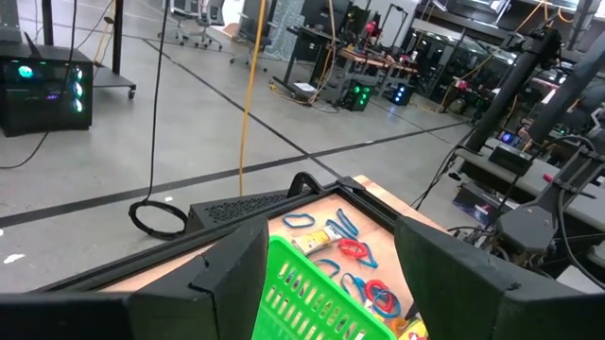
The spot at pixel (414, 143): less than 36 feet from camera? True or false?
true
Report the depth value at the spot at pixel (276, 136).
10.3 feet
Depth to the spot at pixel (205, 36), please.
16.9 feet
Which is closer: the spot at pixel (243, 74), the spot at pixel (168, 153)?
the spot at pixel (168, 153)
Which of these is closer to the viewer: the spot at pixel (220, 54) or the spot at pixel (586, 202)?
the spot at pixel (586, 202)
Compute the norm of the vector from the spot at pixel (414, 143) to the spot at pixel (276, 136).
7.7 feet
